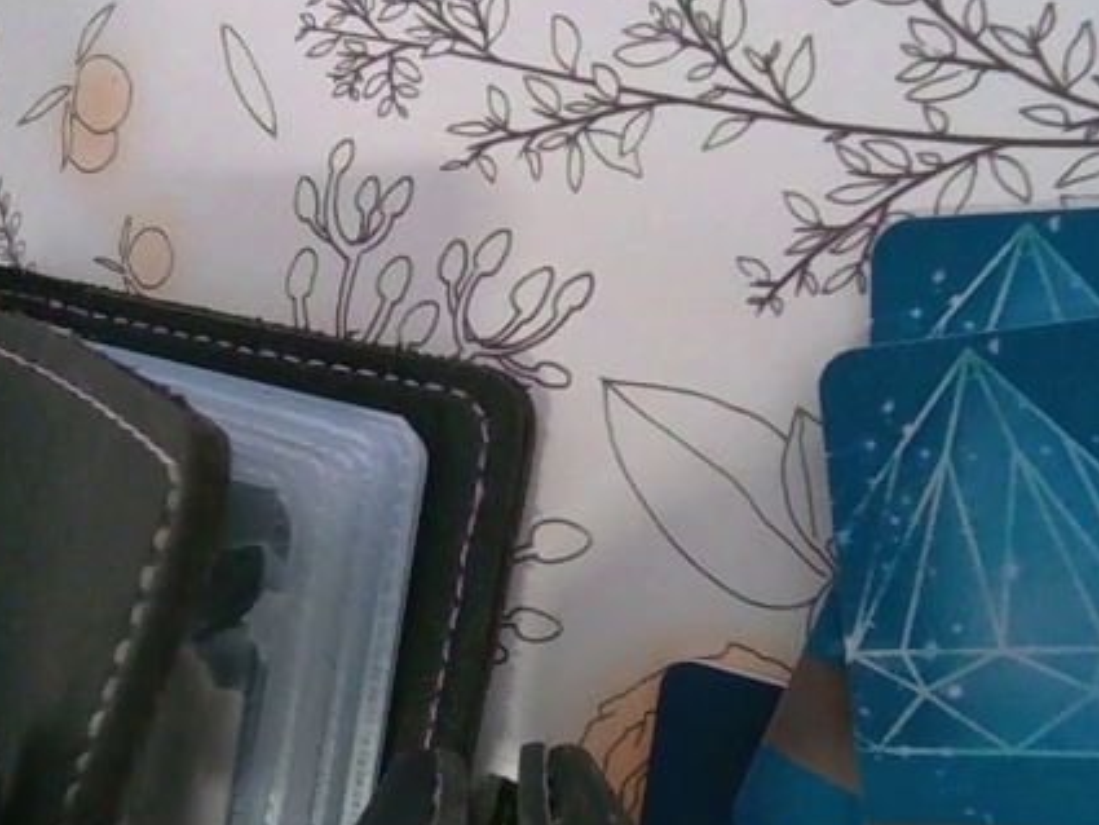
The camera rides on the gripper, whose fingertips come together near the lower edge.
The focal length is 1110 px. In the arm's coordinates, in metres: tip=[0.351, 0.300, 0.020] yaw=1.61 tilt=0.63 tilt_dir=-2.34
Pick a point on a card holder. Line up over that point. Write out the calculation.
Card holder: at (3, 528)
Where the gripper would land: (550, 776)
Gap right in the picture ≈ -0.040 m
Gap up in the picture ≈ 0.024 m
Picture right, in the arm's axes = (cos(yaw), sin(yaw)) = (cos(1.61), sin(1.61)) = (-0.039, 0.999)
Picture up, in the arm's axes = (-sin(yaw), cos(yaw)) = (-0.999, -0.039)
Move = gap right * picture right + gap up * picture up = -0.040 * (-0.039, 0.999) + 0.024 * (-0.999, -0.039) = (-0.022, -0.041) m
New position = tip + move = (0.351, 0.300) + (-0.022, -0.041) = (0.329, 0.259) m
Length of the move = sqrt((-0.022)^2 + (-0.041)^2) = 0.047 m
Lined up to begin with (within 0.02 m)? 0.047 >= 0.02, so no
